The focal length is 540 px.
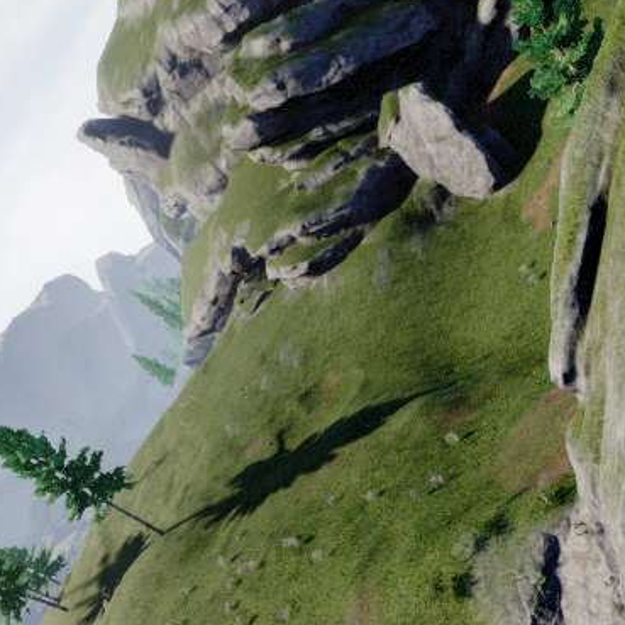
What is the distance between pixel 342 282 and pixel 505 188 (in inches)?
531

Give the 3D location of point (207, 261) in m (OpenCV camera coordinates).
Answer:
(-11.96, -5.44, 63.14)

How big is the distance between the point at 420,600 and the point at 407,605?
52 centimetres

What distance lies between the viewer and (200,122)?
73228 mm

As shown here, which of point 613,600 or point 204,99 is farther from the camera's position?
point 204,99

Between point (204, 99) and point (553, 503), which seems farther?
point (204, 99)

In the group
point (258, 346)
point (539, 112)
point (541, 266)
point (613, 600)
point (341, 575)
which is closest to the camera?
point (613, 600)

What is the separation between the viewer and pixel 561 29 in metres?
23.8

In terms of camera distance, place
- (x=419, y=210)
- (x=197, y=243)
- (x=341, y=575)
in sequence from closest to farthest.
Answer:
(x=341, y=575)
(x=419, y=210)
(x=197, y=243)

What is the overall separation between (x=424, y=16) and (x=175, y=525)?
4065 cm

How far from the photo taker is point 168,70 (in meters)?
71.6

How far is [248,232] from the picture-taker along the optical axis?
2016 inches

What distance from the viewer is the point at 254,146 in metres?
48.9

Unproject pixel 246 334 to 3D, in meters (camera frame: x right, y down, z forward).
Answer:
(-6.49, 2.40, 53.42)

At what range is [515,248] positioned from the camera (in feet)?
111

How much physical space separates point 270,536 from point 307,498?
2.90 meters

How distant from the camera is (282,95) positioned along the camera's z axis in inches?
1736

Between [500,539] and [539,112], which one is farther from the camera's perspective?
[539,112]

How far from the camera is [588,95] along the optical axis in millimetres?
9084

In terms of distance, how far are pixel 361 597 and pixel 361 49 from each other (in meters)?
37.9

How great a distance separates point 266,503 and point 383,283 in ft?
59.4

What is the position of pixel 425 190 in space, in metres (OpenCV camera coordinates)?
(8.68, -9.04, 43.03)

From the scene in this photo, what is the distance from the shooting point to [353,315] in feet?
135
